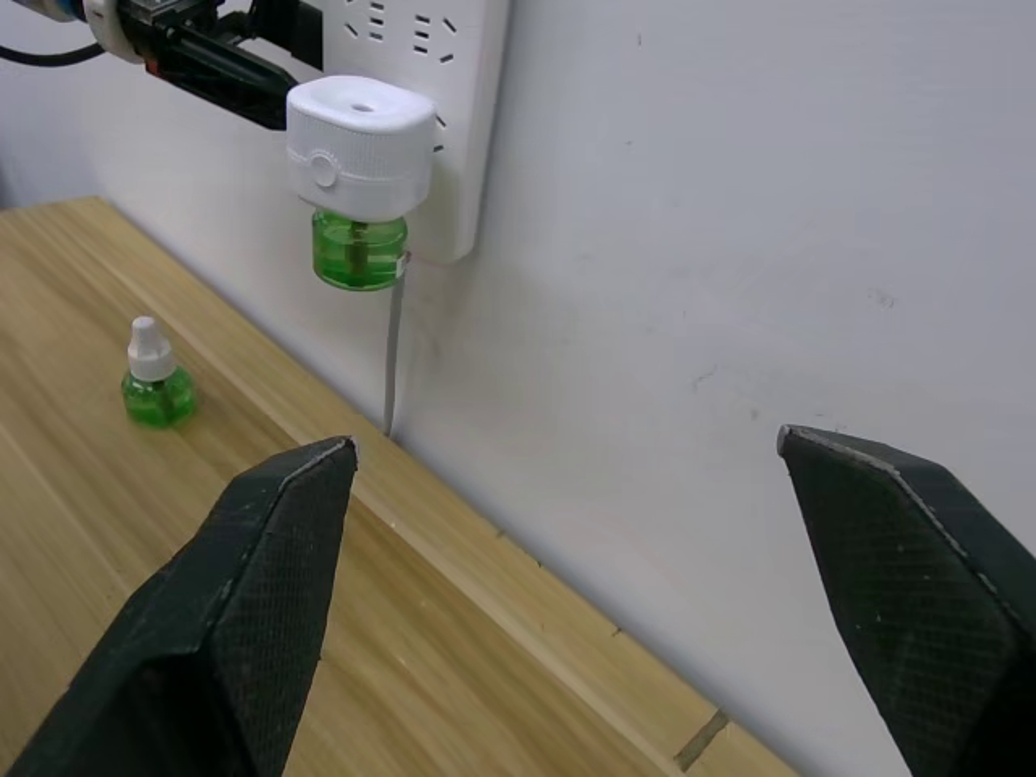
At its longest, the green bottle at pixel [159, 400] measures roughly 2.9 in.
